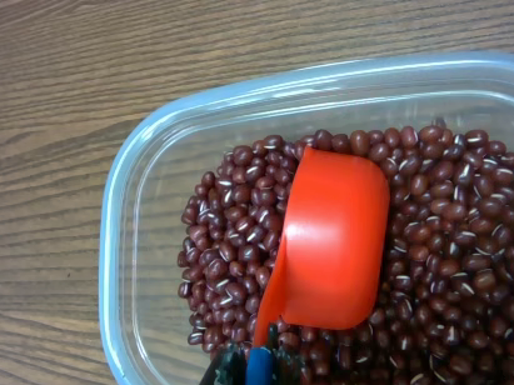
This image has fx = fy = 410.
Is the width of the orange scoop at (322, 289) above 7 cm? No.
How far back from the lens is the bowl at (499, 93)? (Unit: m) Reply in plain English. The distance from the camera to the bowl at (499, 93) is 0.110 m.
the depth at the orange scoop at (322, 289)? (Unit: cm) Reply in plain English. The camera sees the orange scoop at (322, 289) at a depth of 12.5 cm.
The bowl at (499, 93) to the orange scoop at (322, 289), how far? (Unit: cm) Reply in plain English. Straight-line distance, the bowl at (499, 93) to the orange scoop at (322, 289): 7.4 cm.
